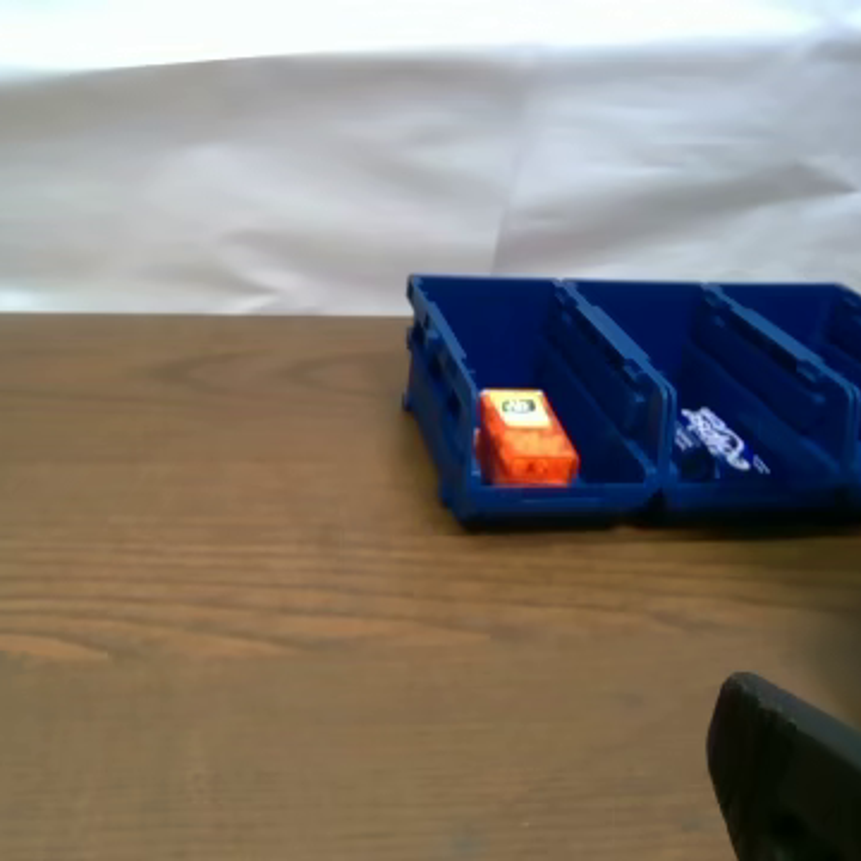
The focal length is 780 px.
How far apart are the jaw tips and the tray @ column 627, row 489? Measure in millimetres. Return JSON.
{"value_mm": 327}
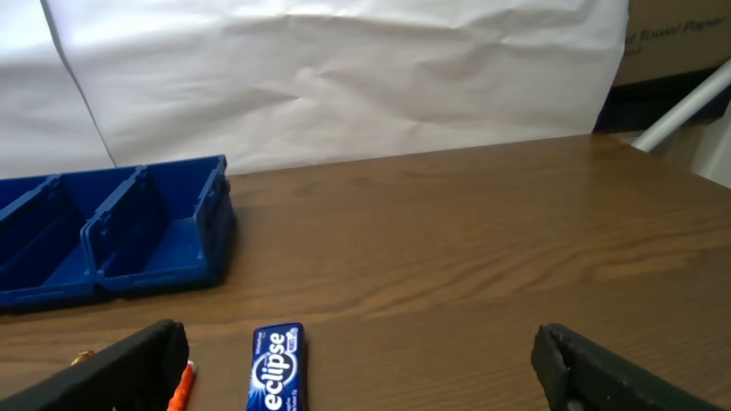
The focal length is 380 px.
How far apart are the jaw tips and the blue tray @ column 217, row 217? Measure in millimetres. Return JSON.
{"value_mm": 341}
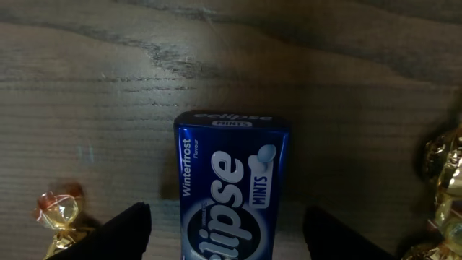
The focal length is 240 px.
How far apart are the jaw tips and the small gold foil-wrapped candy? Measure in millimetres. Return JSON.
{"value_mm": 75}
